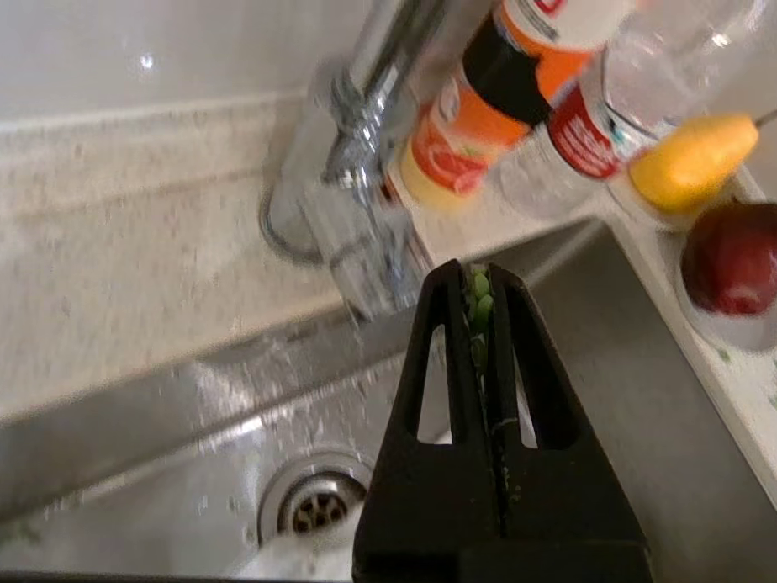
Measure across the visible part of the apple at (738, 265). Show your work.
Actual size ≈ 8.5 cm
Endpoints: (737, 317), (740, 202)
Size in pixels = √((740 - 737)² + (317 - 202)²) = 115 px
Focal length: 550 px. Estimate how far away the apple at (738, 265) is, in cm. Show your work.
Depth = focal length × actual size / size in pixels = 550 × 8.5 / 115 = 40.7 cm
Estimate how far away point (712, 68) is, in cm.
27.8
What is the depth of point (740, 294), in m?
0.397
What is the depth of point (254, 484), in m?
0.423
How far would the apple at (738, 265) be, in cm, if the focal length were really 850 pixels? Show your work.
Depth = focal length × actual size / size in pixels = 850 × 8.5 / 115 = 62.8 cm
